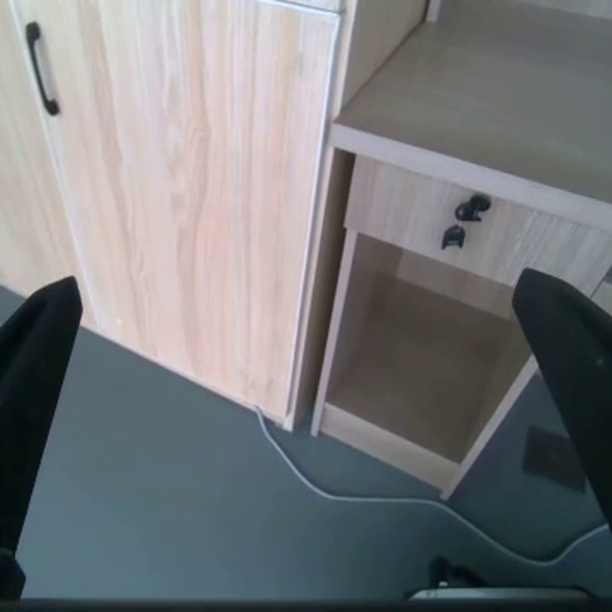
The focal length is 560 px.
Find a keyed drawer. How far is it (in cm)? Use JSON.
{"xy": [403, 203], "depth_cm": 63.8}
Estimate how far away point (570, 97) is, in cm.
64.3
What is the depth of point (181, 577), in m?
0.97
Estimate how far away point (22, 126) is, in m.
0.87
